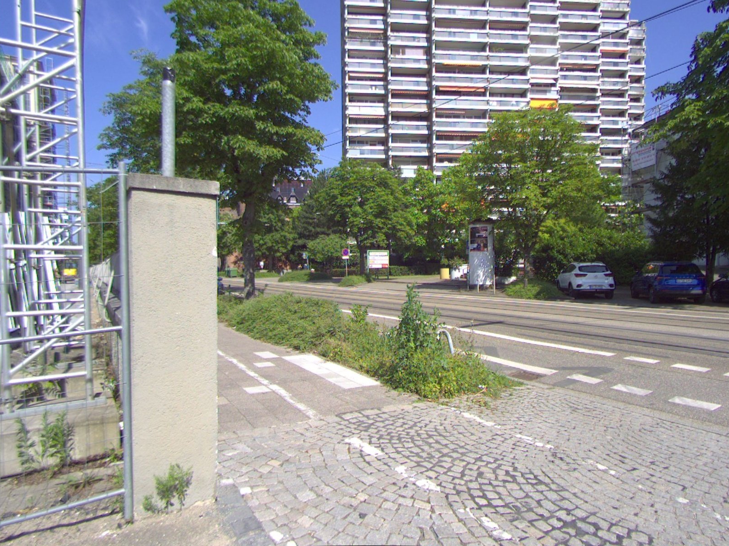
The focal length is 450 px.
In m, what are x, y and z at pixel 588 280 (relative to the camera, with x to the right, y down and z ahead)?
(9.95, 0.30, 19.72)

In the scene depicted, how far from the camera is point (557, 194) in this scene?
24409 mm

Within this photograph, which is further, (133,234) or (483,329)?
(483,329)

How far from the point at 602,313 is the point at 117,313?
13360 millimetres

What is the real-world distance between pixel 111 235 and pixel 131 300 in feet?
1.24

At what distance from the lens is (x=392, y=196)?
4075 cm

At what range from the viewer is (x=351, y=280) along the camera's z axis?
36777 mm

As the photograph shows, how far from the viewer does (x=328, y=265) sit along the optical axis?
56.5m

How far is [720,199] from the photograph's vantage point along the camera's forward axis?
18.1 m

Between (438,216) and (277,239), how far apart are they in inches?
1026

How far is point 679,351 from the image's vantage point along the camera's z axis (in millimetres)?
7713

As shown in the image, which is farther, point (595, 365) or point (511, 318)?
point (511, 318)

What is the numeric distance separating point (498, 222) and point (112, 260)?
2627cm

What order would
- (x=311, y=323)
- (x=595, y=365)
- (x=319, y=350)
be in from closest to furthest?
(x=595, y=365) → (x=319, y=350) → (x=311, y=323)

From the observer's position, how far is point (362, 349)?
7.49 m

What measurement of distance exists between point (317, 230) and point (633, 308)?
173 feet

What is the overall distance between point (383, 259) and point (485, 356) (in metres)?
43.7

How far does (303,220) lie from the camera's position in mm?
72214

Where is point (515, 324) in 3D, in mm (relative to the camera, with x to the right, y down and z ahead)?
(3754, 1226, 11094)

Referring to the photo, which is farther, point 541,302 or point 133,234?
point 541,302

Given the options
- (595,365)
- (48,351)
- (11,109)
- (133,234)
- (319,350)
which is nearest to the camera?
(133,234)

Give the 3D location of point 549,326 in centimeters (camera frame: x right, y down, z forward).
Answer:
(447, 124, 1078)

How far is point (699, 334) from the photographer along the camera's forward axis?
9.19 meters
